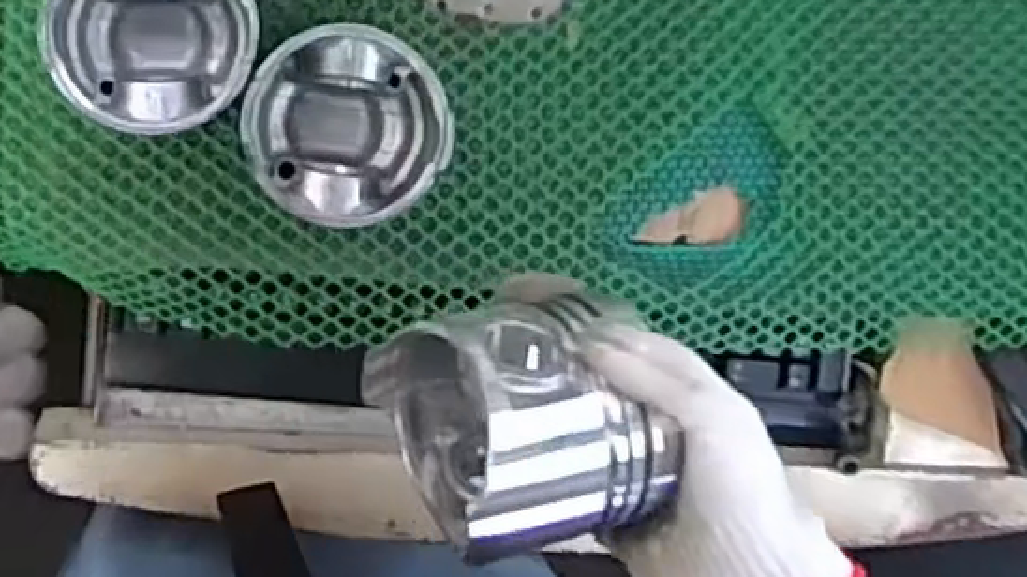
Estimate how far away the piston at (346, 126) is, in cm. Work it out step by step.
Edge pixels: (238, 128), (455, 130)
Actual span ≈ 10.2 cm
Span in the image = √((455 - 238)² + (130 - 128)²) = 217 px
Focal length ≈ 1170 px
Distance = focal length · actual span / span in the image = 1170 · 10.2 / 217 = 55.0 cm
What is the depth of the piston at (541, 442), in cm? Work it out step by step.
Edge pixels: (360, 391), (624, 315)
Actual span ≈ 10.4 cm
Span in the image = √((624 - 360)² + (391 - 315)²) = 275 px
Distance = focal length · actual span / span in the image = 1170 · 10.4 / 275 = 44.2 cm
